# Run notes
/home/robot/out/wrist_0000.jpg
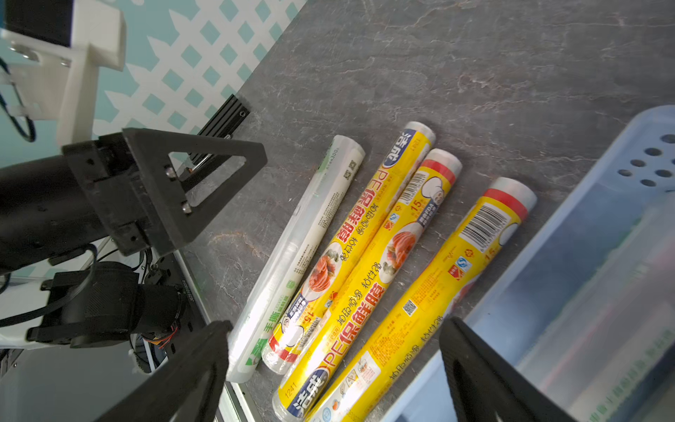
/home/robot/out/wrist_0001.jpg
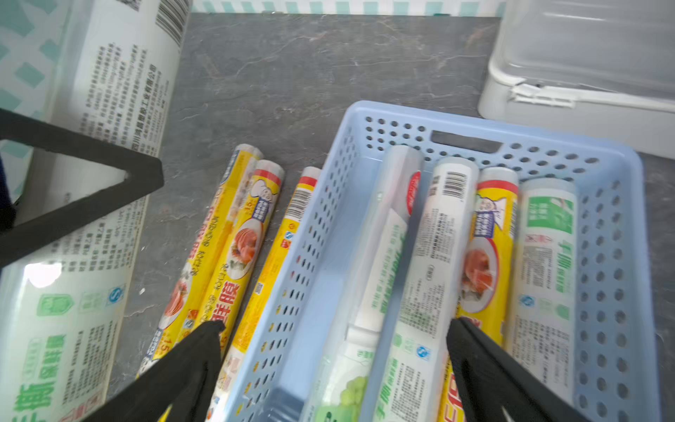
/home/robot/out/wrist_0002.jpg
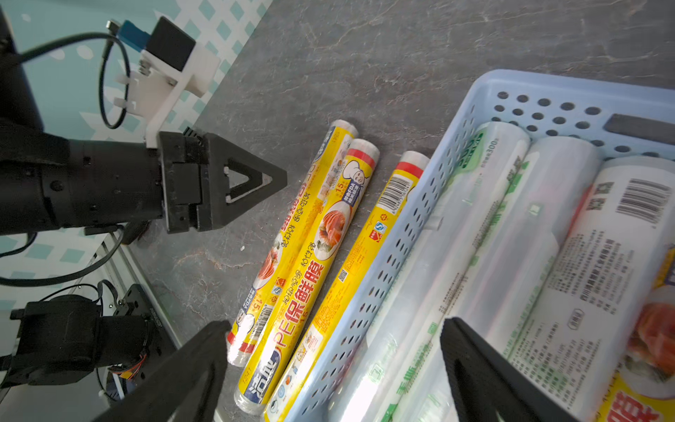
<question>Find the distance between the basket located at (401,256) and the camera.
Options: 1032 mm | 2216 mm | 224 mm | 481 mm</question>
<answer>224 mm</answer>
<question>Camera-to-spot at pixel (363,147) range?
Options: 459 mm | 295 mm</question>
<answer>295 mm</answer>
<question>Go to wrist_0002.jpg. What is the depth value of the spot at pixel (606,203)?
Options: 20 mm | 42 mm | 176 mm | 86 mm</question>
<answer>176 mm</answer>
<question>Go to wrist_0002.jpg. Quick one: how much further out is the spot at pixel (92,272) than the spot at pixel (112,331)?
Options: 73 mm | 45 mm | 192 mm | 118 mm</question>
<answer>192 mm</answer>
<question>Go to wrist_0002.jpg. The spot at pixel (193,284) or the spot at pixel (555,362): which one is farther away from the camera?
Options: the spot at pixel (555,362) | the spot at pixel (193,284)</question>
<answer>the spot at pixel (193,284)</answer>
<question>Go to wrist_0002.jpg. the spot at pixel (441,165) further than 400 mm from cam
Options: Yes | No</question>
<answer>No</answer>
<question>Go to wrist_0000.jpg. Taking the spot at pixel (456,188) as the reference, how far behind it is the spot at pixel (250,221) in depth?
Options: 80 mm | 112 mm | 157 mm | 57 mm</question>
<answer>112 mm</answer>
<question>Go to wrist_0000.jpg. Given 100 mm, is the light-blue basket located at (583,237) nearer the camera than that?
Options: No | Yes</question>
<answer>No</answer>
